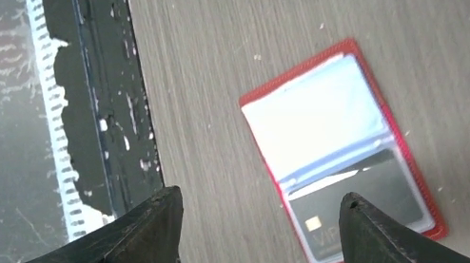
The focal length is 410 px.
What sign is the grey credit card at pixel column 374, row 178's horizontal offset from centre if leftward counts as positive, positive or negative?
negative

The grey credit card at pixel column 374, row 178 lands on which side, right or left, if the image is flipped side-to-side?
left

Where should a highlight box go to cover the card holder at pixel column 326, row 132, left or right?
right

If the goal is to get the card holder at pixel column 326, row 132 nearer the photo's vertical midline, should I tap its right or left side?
right

